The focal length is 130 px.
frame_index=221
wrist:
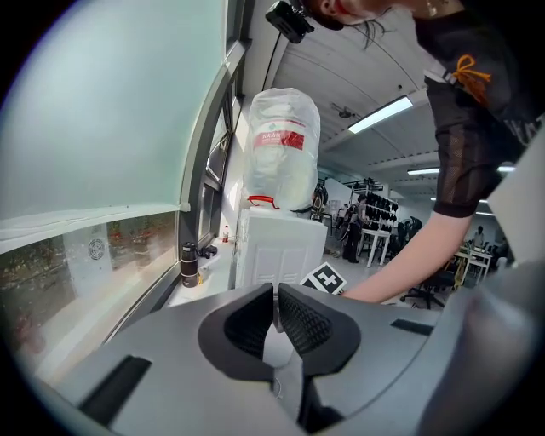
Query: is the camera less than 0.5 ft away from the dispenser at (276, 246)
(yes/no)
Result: no
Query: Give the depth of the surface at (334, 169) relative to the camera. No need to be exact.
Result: 13 ft
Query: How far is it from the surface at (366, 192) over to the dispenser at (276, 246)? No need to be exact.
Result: 13 ft
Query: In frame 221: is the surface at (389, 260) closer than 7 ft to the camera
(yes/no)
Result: no
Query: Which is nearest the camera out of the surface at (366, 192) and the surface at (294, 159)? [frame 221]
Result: the surface at (294, 159)
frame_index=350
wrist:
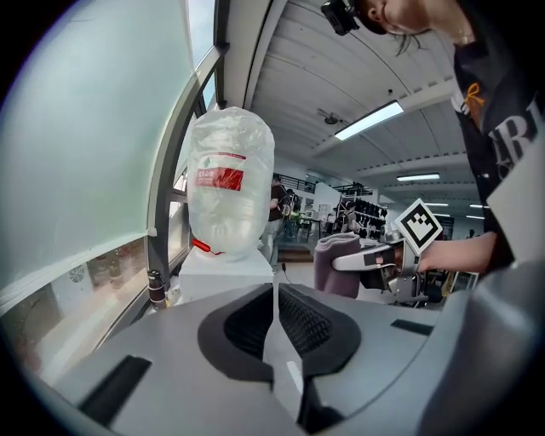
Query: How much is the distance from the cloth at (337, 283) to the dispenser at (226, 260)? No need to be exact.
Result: 1 ft
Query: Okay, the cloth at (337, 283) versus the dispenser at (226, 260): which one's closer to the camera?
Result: the cloth
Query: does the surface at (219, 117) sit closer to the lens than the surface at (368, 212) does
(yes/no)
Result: yes
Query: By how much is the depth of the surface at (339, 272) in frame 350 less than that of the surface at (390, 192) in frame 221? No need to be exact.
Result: 12 ft
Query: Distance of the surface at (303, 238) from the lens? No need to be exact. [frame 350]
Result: 13 ft
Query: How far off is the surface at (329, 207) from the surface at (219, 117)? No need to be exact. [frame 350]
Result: 14 ft
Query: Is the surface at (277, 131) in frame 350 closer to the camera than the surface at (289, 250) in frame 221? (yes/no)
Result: no
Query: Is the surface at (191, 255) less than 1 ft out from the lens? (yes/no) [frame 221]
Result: no
